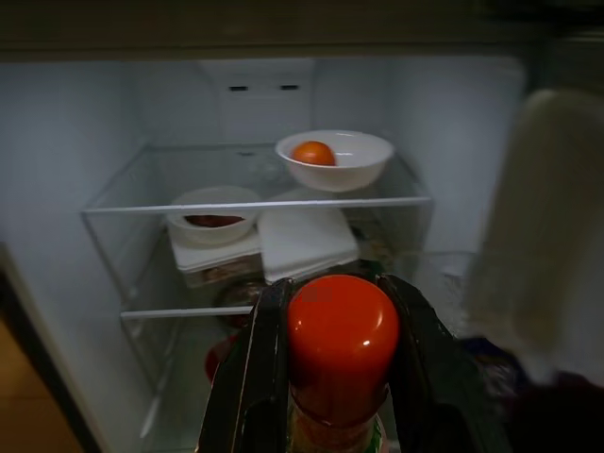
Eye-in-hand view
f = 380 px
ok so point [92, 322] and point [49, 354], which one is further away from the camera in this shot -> Point [92, 322], by depth.
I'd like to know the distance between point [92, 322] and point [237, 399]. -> 46 cm or so.
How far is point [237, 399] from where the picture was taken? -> It's about 6 cm away.
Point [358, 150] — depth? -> 54 cm, roughly.
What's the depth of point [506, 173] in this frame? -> 27 cm.
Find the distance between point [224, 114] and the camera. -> Close to 65 cm.
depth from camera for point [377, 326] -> I'd estimate 8 cm.
